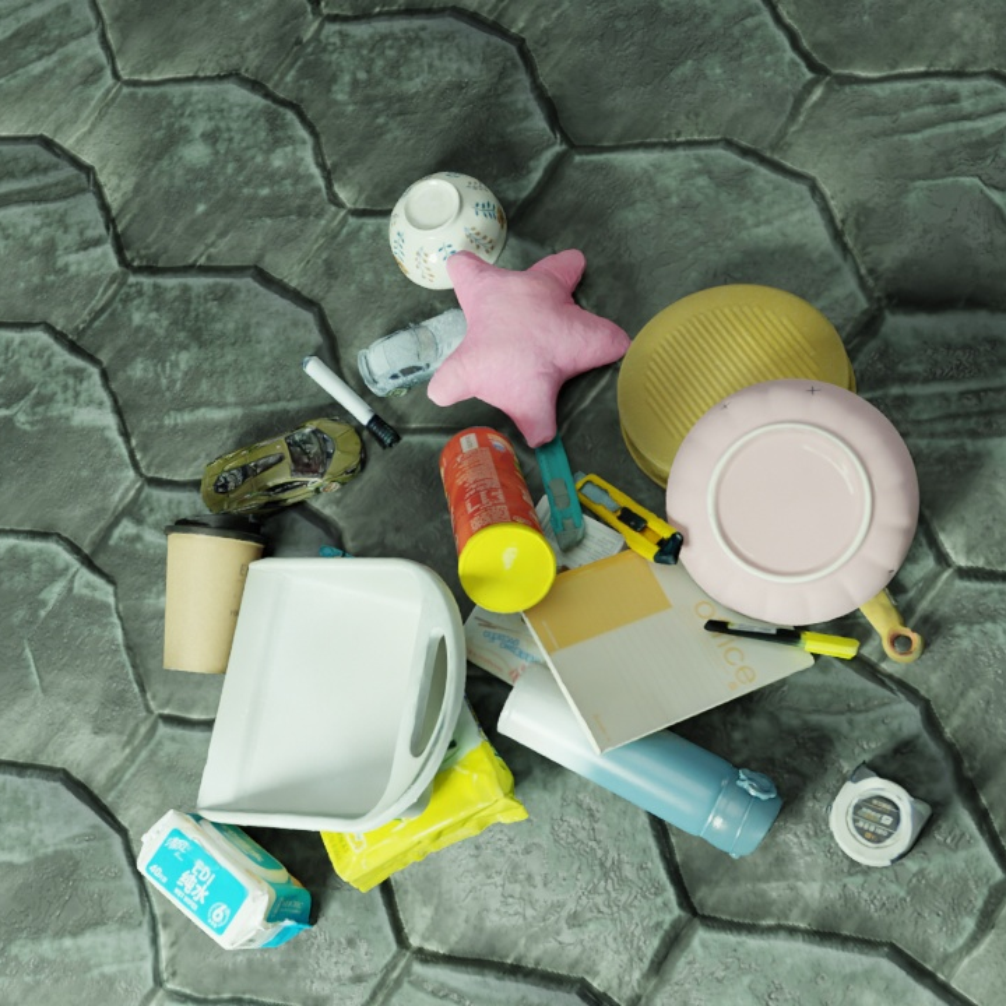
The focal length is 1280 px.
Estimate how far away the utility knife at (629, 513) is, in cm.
105.0
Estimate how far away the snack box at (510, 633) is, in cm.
108.2
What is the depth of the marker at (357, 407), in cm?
119.6
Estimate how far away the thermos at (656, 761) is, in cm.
98.9
